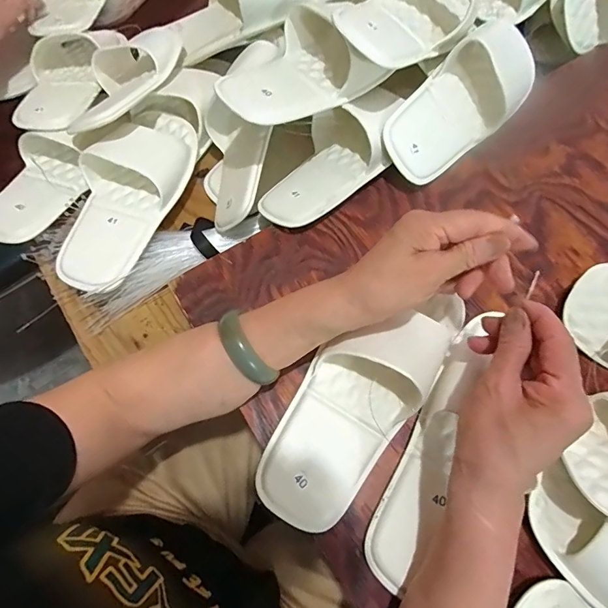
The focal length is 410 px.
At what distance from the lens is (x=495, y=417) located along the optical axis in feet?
0.787

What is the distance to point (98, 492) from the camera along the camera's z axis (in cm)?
46.5

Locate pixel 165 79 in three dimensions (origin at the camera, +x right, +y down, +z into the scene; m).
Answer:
(-0.161, -0.261, 0.470)

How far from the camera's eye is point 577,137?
1.503 ft

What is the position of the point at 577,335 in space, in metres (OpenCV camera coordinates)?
(0.245, 0.028, 0.363)

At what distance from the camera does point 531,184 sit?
0.432 metres

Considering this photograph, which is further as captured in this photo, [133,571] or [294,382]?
[294,382]

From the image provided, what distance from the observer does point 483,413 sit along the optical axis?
0.805 ft

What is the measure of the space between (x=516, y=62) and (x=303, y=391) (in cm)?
42.9

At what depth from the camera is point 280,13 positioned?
0.438m

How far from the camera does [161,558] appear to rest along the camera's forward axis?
1.016 feet

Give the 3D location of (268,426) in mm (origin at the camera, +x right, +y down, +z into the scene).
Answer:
(-30, 103, 339)

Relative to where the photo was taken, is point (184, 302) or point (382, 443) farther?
point (184, 302)

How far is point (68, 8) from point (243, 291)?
517 mm

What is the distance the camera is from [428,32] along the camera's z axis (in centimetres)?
43.2

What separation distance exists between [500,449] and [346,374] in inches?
5.44

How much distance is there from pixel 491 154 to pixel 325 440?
0.349m

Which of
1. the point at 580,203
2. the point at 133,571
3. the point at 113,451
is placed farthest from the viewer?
the point at 580,203

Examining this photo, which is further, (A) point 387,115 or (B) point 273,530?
(B) point 273,530

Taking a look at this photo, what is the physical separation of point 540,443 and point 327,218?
0.272 meters

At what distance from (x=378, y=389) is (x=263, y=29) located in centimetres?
40.8

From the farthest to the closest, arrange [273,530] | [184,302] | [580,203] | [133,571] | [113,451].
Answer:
[273,530] → [580,203] → [184,302] → [113,451] → [133,571]

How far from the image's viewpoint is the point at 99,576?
0.796 ft
